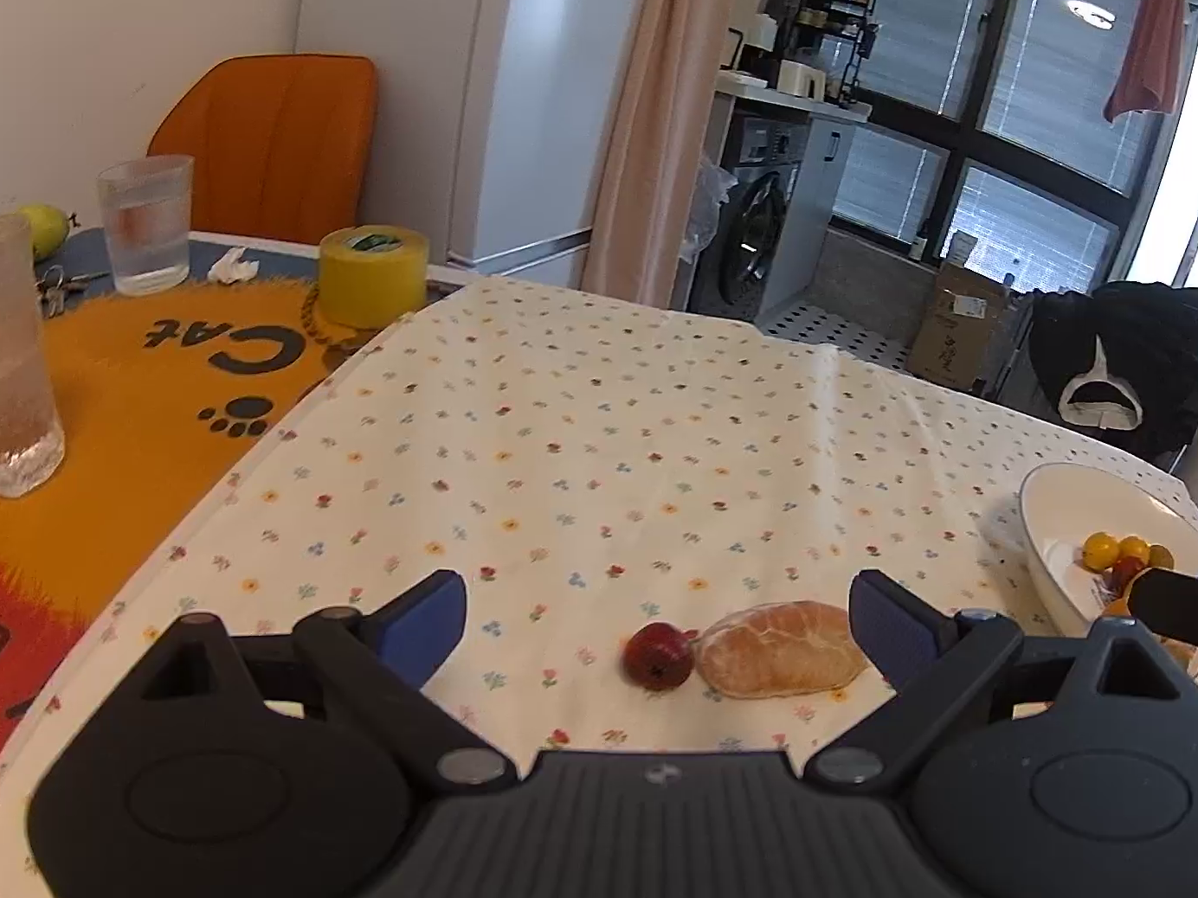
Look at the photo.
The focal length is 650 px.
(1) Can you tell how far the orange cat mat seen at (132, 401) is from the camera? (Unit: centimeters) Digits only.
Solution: 28.1
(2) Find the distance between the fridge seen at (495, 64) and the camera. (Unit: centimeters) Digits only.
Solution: 76.5
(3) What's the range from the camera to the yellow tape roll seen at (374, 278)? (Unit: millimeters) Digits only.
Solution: 389
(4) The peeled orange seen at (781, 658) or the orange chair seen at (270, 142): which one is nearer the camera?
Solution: peeled orange
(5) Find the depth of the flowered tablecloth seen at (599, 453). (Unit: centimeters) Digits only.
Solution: 33.7
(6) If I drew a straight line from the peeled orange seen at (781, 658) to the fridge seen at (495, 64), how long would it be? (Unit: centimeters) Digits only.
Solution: 83.8
